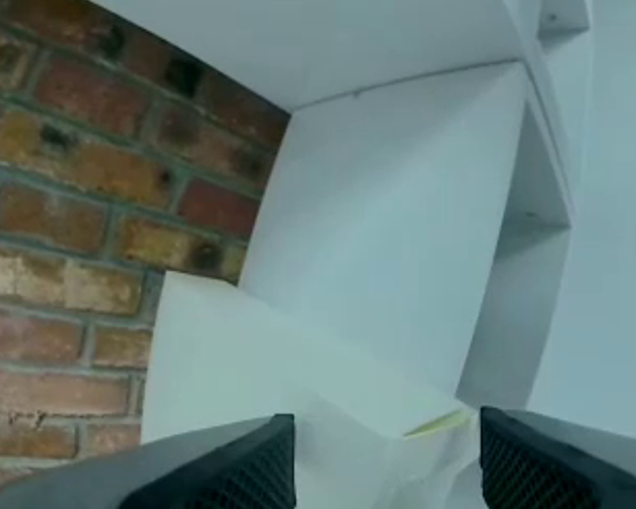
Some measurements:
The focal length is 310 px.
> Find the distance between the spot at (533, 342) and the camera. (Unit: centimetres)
About 31.5 cm
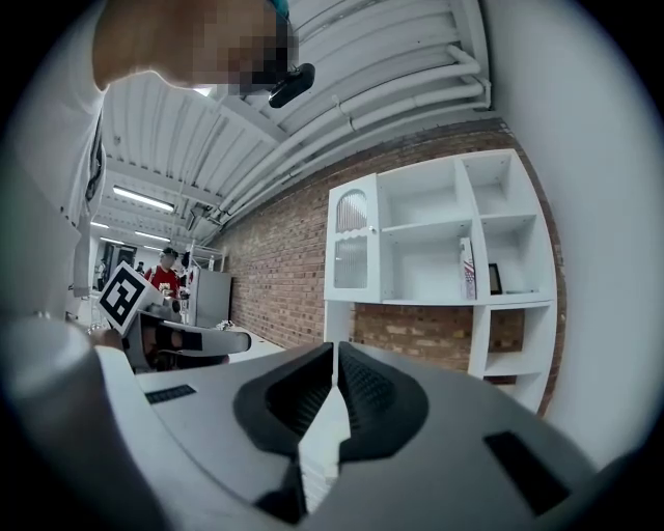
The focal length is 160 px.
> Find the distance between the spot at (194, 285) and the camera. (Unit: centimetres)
About 177.5 cm
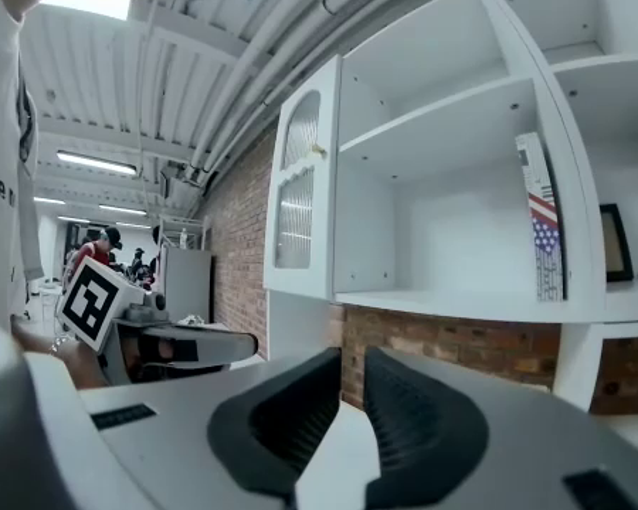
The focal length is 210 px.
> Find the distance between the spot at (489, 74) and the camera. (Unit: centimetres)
About 34.4 cm
